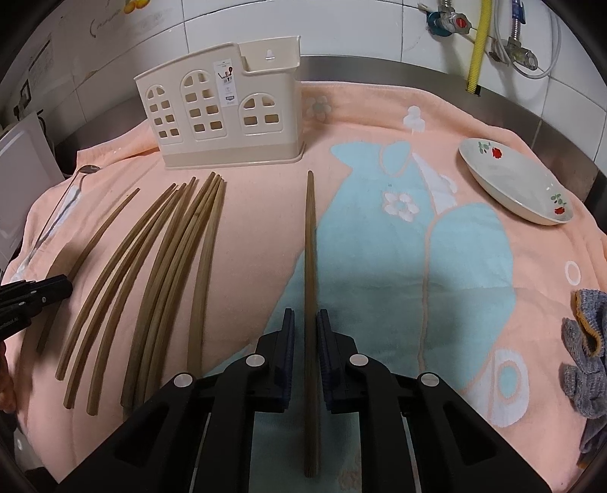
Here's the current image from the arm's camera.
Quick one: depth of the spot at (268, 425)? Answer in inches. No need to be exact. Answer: Roughly 4 inches
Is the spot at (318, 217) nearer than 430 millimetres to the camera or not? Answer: Yes
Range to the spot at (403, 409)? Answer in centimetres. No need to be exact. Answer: Roughly 6 centimetres
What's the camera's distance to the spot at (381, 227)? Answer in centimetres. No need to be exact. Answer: Roughly 17 centimetres
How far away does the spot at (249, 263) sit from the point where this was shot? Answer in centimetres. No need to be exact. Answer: Roughly 16 centimetres
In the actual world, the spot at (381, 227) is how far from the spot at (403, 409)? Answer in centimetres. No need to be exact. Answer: Roughly 14 centimetres
